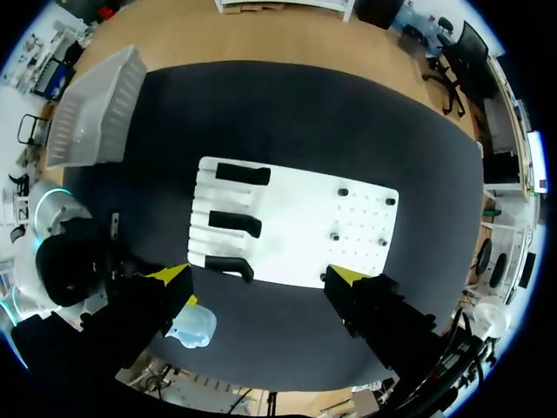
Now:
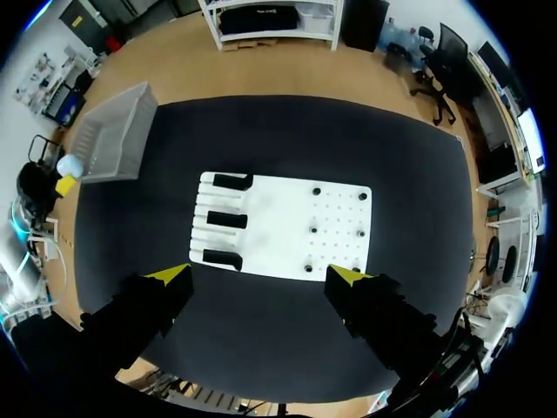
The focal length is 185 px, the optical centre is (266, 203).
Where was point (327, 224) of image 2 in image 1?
[350, 230]
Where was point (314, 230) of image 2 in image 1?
[336, 237]
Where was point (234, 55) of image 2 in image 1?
[236, 18]
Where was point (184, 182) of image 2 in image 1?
[179, 167]
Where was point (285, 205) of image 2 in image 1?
[304, 206]
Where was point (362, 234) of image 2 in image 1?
[384, 243]
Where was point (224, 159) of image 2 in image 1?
[227, 141]
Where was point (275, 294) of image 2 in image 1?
[285, 301]
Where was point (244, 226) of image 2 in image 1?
[256, 235]
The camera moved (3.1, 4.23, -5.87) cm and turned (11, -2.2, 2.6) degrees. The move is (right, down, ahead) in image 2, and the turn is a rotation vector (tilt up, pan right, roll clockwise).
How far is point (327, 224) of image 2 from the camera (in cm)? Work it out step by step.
Same point in image 1: (350, 230)
Lens distortion: too large to triangulate
Depth by eye ≈ 27.9 cm
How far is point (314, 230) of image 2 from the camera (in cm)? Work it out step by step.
Same point in image 1: (336, 237)
Lens distortion: small
With the camera's turn undone = (336, 237) rotated by (-11, 2.2, -2.6) degrees = (351, 273)
Disparity in y = 273 − 230 = 43 px
Pixels from centre = 273 − 203 = 70 px
Depth = (focal length × move down − pixels from centre × move ahead) ÷ disparity = (185 × 4.23 − 70 × (-5.87)) ÷ 43 = (782.55 − (-410.9)) ÷ 43 = 1193.45 ÷ 43 = 27.8 cm
